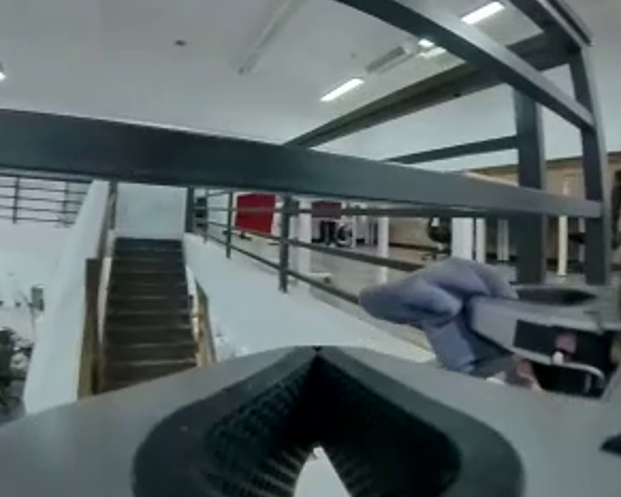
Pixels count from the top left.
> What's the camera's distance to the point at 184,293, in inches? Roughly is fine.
Approx. 201 in.
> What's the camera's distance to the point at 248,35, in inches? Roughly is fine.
Approx. 189 in.
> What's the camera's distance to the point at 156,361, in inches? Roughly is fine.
Approx. 162 in.
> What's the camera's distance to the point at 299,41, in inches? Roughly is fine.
Approx. 188 in.
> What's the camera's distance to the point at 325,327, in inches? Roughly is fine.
Approx. 59 in.
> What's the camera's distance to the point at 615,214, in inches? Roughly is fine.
Approx. 111 in.
